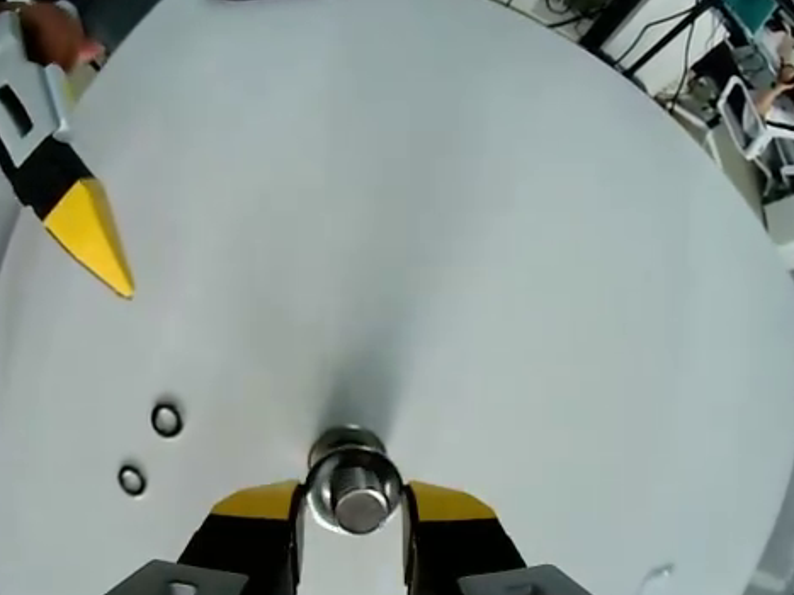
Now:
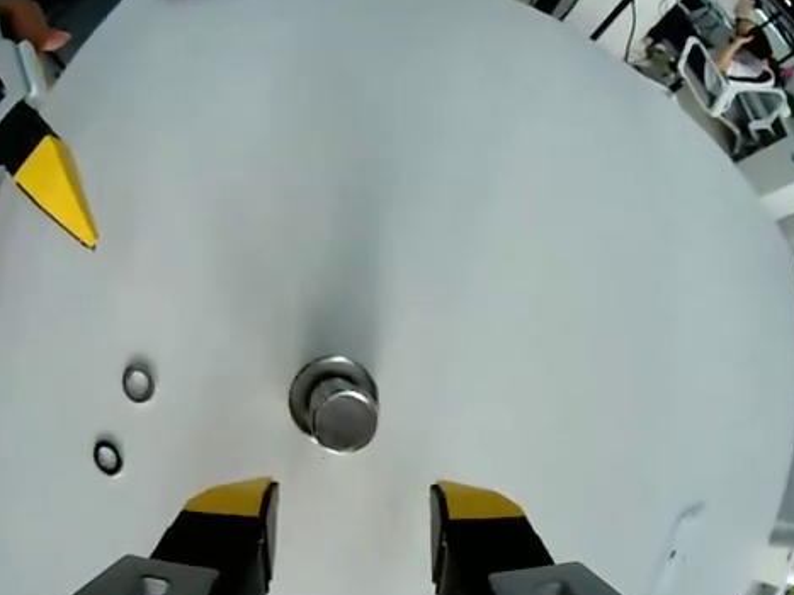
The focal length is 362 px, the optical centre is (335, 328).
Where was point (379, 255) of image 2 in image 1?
[407, 323]
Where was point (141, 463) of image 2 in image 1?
[165, 487]
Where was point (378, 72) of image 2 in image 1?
[425, 117]
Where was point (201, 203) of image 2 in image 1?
[235, 249]
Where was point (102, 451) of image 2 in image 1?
[127, 474]
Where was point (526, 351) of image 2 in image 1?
[531, 422]
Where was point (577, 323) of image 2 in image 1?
[583, 397]
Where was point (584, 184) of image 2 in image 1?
[614, 254]
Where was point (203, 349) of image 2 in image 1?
[230, 397]
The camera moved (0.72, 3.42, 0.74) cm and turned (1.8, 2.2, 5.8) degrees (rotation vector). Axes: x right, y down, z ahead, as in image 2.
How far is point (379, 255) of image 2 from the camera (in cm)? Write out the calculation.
Match in image 1: (407, 323)
Lens distortion: small
Without the rotation = (407, 323) rotated by (-1.8, -2.2, -5.8) degrees = (392, 328)
Disparity in y = 328 - 255 = 73 px
Pixels from centre = 328 - 328 = 0 px
Depth = (focal length * move down - pixels from centre * move ahead) / disparity = (362 * 3.42 - 0 * 0.74) / 73 = (1238.04 - 0) / 73 = 1238.04 / 73 = 17.0 cm
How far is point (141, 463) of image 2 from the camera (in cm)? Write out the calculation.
Match in image 1: (165, 487)
Lens distortion: too large to triangulate
Estimated depth: about 14.9 cm
